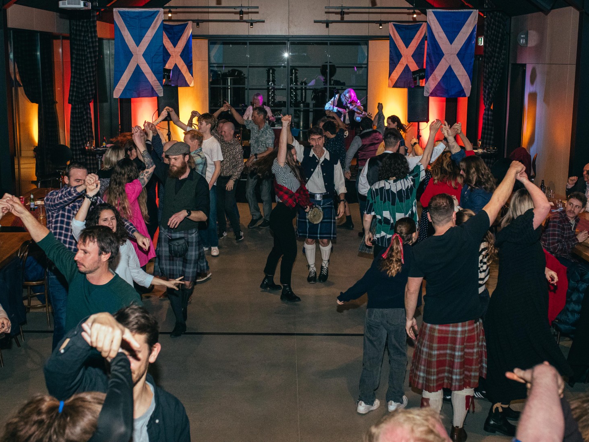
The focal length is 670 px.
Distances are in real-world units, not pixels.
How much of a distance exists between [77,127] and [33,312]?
5.18 metres

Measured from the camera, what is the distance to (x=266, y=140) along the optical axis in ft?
31.9

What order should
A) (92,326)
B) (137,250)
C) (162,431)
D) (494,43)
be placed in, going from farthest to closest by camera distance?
(494,43) > (137,250) > (162,431) > (92,326)

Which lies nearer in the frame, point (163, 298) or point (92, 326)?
point (92, 326)

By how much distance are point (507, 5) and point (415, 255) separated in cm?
911

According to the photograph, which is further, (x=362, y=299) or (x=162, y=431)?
(x=362, y=299)

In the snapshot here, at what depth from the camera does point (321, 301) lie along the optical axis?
7002 millimetres

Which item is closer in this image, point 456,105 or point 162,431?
point 162,431

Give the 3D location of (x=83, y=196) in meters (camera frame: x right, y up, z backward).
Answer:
(-1.66, 0.19, -5.26)

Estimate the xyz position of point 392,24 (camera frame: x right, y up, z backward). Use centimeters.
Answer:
(167, 337, -1155)

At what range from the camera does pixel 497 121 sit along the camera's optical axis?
473 inches

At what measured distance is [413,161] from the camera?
7.73 metres

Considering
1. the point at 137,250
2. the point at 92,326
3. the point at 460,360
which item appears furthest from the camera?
the point at 137,250

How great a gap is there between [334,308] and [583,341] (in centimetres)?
255

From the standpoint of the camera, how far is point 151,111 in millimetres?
14583

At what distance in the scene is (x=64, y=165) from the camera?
36.7 feet

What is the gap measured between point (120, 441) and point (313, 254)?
573cm

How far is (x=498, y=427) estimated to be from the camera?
176 inches

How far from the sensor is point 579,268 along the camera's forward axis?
18.1 ft

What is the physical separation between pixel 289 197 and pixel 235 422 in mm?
2719

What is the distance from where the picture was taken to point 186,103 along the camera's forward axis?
48.8ft

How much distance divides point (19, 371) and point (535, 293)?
3.93m

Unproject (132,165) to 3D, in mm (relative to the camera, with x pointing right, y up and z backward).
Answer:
(-1358, 466, -5627)
